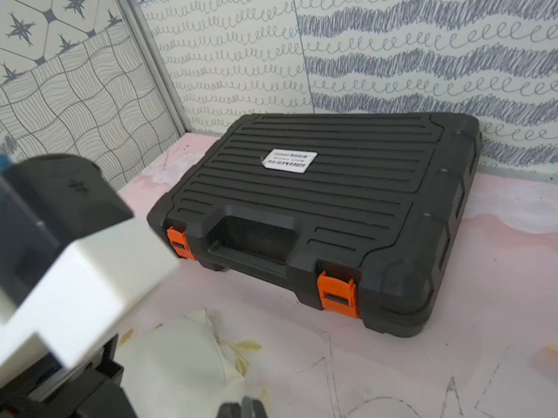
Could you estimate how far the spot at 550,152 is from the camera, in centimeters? 45.9
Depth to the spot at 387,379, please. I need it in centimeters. 31.7
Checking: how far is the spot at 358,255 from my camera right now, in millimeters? 325
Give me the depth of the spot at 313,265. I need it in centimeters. 33.6
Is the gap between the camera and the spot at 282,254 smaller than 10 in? No.
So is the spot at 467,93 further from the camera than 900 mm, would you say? No.
